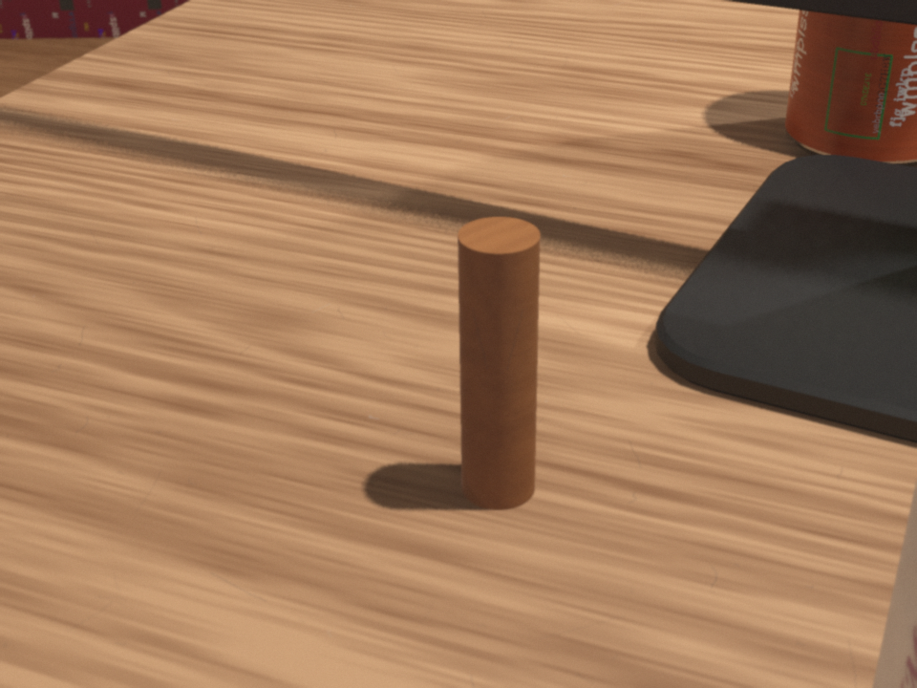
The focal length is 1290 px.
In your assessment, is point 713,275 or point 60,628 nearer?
point 60,628

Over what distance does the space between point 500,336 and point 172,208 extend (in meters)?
0.224

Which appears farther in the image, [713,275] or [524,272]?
[713,275]

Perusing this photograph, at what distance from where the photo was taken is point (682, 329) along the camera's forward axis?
38.5 centimetres

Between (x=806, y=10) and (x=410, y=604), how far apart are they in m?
0.219

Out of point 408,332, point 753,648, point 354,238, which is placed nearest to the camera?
point 753,648

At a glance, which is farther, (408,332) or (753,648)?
(408,332)

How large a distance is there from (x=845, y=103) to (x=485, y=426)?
25.6 centimetres

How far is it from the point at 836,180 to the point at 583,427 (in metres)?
0.178

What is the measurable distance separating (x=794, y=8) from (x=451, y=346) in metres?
0.146

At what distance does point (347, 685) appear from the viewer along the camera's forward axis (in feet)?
0.911

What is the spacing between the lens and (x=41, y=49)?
133.97 inches

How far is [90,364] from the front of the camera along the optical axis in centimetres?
39.2

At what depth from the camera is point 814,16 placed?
494mm

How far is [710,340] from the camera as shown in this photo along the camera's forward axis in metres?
0.379

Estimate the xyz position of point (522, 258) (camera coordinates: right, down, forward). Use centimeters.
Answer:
(1.4, -1.9, 29.3)

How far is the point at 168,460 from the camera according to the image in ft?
1.145

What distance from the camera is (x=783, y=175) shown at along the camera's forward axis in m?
0.480

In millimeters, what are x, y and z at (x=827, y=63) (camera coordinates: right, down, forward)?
(142, -108, 495)

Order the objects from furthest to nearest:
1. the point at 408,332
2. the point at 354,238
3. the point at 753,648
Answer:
the point at 354,238, the point at 408,332, the point at 753,648

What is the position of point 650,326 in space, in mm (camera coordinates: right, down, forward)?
(60, -6, 406)

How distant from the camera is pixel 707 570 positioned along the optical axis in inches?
12.11

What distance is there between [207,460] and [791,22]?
44.9 cm
